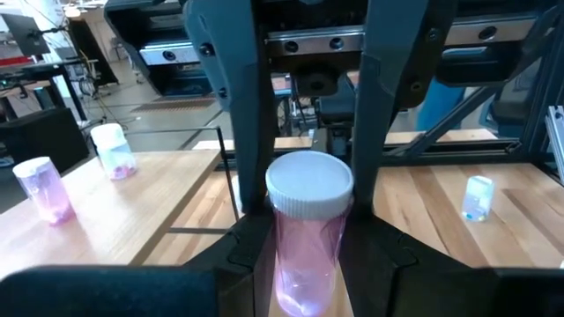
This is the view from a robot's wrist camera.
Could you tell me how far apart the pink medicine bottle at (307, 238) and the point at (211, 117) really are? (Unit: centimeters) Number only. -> 400.0
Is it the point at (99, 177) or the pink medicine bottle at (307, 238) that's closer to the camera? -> pink medicine bottle at (307, 238)
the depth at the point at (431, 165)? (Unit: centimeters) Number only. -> 57.6
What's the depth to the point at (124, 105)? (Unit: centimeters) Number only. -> 456.0
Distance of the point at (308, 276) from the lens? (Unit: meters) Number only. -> 0.096
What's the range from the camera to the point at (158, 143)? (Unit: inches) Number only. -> 131.3
